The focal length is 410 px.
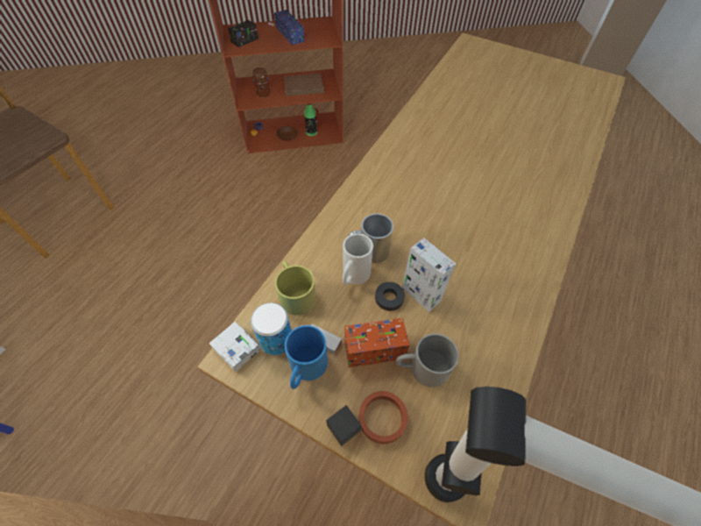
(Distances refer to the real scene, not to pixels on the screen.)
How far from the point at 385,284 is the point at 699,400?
156.3 cm

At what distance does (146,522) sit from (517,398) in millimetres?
881

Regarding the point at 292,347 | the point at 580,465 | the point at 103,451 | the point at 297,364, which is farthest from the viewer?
the point at 103,451

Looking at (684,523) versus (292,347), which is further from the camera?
(292,347)

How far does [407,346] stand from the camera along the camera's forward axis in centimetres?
83.1

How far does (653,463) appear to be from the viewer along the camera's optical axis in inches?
59.51

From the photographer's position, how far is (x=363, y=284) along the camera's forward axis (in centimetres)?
99.7

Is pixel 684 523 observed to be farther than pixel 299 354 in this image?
No

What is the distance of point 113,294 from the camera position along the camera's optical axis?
1888mm

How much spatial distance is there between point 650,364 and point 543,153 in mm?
1114

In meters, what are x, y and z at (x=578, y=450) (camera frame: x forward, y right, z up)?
(0.428, 0.239, -0.196)

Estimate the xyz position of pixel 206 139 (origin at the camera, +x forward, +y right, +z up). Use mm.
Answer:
(2503, -883, 754)

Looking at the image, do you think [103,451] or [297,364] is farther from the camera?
[103,451]

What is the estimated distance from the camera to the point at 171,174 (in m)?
2.330

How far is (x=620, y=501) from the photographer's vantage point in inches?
17.21

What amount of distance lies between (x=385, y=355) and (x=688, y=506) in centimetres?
51.0

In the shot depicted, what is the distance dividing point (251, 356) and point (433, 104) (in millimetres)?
1037

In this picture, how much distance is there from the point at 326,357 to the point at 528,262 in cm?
57.5

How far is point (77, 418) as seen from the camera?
1581mm

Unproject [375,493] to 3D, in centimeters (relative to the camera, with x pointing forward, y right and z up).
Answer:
(144.9, 8.9, -81.5)

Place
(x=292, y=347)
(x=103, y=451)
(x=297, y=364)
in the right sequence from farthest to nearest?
(x=103, y=451)
(x=292, y=347)
(x=297, y=364)

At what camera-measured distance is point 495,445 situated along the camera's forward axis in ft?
1.307

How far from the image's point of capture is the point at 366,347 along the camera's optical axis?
2.694 feet
